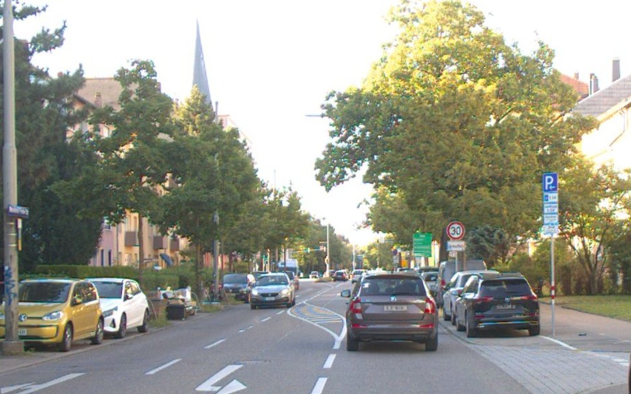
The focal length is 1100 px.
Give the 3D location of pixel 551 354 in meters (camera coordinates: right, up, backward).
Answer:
(4.26, -2.71, -19.53)

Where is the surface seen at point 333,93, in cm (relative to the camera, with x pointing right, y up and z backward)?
(78, 411, -4624)

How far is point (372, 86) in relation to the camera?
1724 inches

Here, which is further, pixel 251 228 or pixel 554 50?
pixel 251 228

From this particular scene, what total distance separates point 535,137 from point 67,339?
2392 centimetres

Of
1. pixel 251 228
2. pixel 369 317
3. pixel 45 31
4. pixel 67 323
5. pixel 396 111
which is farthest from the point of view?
pixel 251 228

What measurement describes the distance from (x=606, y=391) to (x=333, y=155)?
33.2m

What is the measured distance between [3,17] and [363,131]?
2332 cm

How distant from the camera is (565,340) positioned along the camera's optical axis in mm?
23252

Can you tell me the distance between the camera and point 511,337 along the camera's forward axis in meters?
25.9

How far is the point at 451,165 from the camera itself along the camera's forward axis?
37.4m

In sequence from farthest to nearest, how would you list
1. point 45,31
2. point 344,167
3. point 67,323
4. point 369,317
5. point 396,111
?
point 344,167, point 396,111, point 45,31, point 67,323, point 369,317

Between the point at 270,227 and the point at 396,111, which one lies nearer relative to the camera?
the point at 396,111

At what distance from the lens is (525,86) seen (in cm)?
4509

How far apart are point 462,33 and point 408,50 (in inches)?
157

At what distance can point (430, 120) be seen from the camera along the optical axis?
3646cm

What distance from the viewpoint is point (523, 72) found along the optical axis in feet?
148

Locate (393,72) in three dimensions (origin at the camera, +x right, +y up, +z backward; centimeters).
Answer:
(304, 457, -4264)

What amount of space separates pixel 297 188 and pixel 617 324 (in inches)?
2030

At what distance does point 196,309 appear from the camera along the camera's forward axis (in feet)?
146

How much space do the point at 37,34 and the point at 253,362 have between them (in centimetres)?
1430

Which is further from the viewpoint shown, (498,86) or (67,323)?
(498,86)

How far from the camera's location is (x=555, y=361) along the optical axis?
1772 cm
